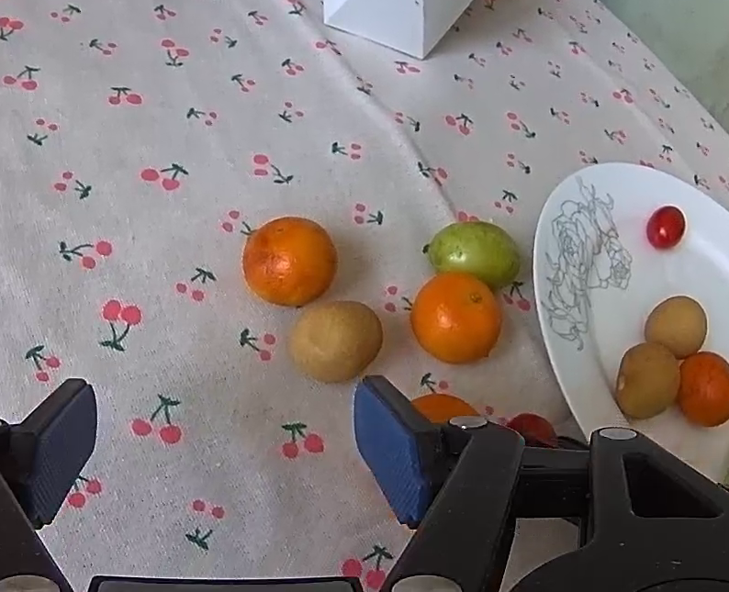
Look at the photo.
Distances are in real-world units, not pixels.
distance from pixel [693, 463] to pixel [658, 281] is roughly 3.7 inches
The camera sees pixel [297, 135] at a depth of 11.2 inches.
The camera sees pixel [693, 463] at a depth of 10.3 inches.
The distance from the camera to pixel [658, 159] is 15.2 inches.
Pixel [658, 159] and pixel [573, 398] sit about 8.4 inches from each other.
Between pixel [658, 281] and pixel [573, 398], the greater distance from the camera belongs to pixel [658, 281].
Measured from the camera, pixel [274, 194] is 10.2 inches away.
